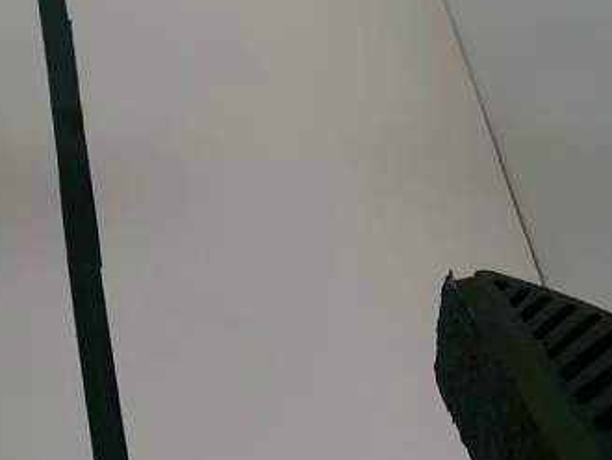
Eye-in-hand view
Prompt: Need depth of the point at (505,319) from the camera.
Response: The camera is 4.0 inches from the point at (505,319).

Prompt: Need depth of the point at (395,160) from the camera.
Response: The camera is 20.7 inches from the point at (395,160).

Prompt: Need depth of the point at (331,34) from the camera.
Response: The camera is 21.8 inches from the point at (331,34).

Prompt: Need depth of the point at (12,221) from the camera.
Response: The camera is 16.2 inches from the point at (12,221).

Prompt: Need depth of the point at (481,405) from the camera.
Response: The camera is 3.9 inches from the point at (481,405).

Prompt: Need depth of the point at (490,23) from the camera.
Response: The camera is 22.2 inches from the point at (490,23).

